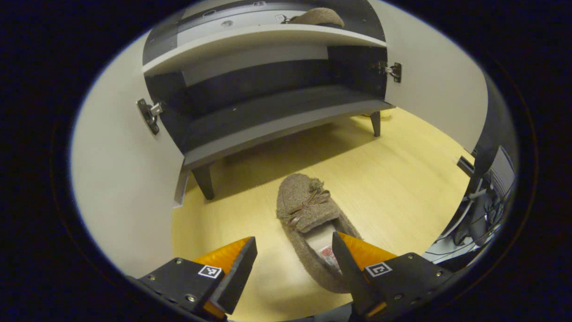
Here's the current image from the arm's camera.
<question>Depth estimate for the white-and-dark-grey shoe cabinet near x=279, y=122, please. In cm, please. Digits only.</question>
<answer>25.7</answer>
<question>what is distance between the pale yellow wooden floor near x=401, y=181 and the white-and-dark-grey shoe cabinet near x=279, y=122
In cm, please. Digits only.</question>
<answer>28.9</answer>
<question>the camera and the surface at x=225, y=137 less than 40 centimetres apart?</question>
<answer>Yes.</answer>
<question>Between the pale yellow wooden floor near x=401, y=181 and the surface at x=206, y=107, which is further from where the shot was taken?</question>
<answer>surface at x=206, y=107</answer>
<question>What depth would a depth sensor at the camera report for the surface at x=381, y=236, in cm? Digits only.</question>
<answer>17.8</answer>
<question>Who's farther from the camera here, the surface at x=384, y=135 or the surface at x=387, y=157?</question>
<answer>surface at x=384, y=135</answer>
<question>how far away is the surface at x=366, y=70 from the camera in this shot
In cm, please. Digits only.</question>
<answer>28.5</answer>
